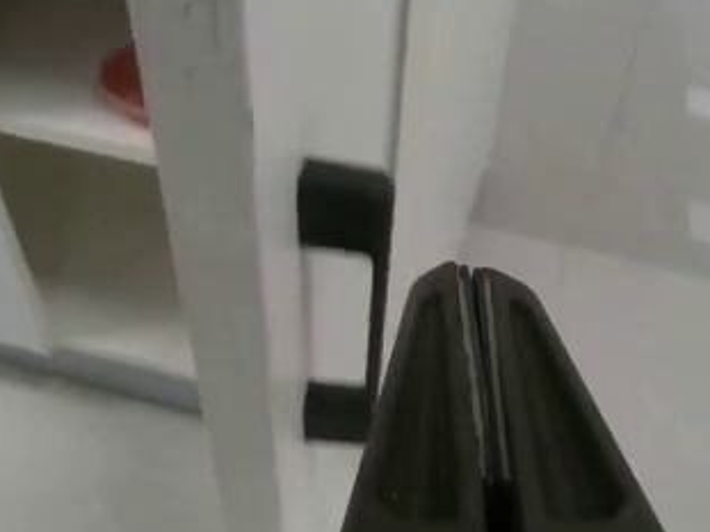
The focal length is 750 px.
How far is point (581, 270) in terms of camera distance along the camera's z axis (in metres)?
1.26

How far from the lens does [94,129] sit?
0.74 meters

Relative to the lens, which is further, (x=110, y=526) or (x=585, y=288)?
(x=585, y=288)

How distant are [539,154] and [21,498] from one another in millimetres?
859

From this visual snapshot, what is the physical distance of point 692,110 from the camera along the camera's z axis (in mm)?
1037

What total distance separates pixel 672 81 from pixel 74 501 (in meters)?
0.96

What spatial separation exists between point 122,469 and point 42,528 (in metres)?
0.11

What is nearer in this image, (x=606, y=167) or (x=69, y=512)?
(x=69, y=512)

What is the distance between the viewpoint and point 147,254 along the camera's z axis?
3.527 feet

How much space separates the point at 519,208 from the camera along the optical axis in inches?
47.82

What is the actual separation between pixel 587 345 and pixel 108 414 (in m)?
0.71

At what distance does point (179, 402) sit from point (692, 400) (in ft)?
2.42

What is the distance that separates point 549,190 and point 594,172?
0.08 metres

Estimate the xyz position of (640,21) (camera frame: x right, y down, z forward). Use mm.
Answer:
(381, -326, 992)

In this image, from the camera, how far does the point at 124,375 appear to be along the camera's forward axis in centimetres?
93.7

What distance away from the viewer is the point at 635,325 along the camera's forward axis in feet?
3.90

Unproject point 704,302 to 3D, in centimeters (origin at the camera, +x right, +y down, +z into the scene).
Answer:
(60.0, 6.3, 124.2)

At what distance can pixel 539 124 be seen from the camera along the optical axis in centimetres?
112.3

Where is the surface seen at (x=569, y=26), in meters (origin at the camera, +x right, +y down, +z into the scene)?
(0.293, -0.328, 1.024)

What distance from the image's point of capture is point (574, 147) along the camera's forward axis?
1.13m
